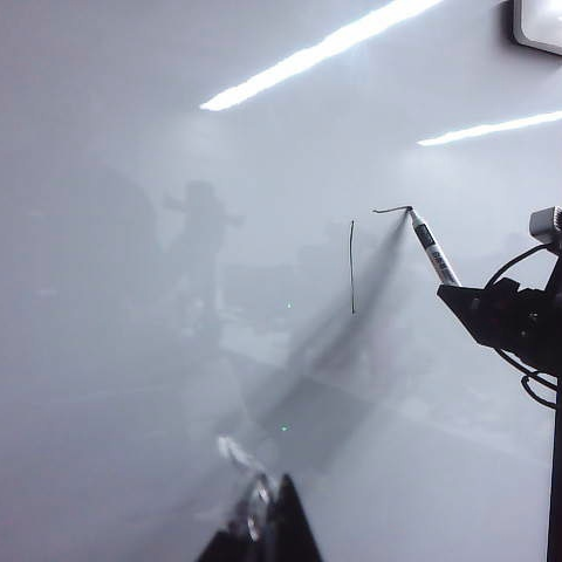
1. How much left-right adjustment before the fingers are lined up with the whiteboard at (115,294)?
6.4 inches to the left
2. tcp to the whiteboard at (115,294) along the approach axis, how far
12.2 inches
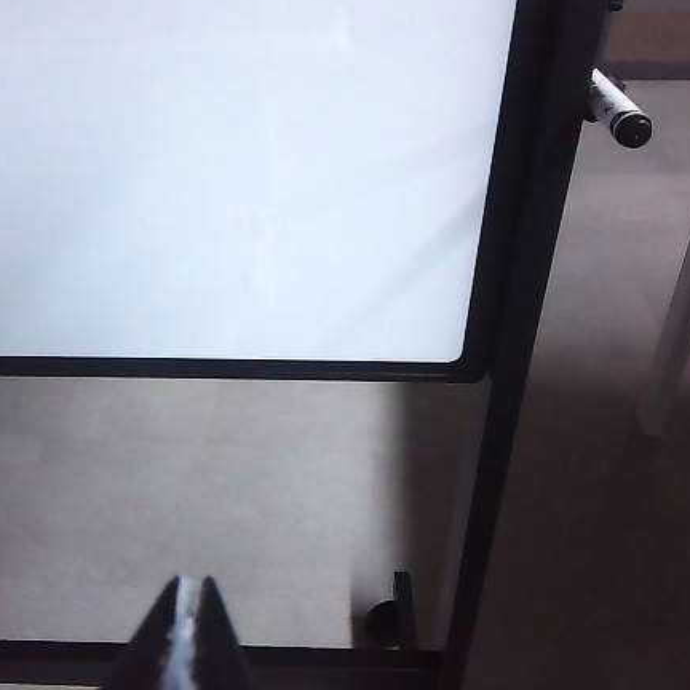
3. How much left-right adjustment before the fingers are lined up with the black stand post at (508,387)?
6.1 inches to the right
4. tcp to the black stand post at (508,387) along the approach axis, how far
11.7 inches
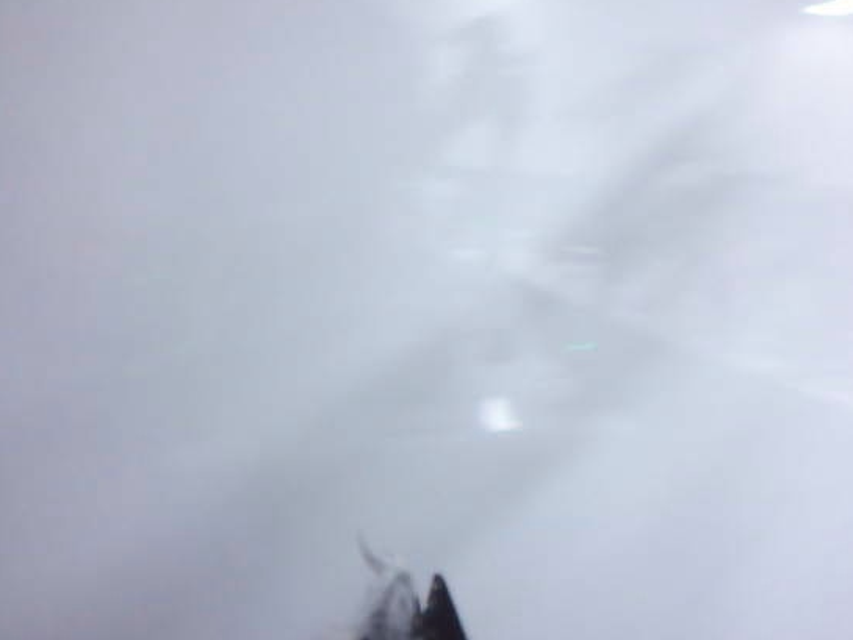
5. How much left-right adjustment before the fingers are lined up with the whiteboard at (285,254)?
4.6 inches to the left
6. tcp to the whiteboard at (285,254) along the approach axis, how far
13.1 inches
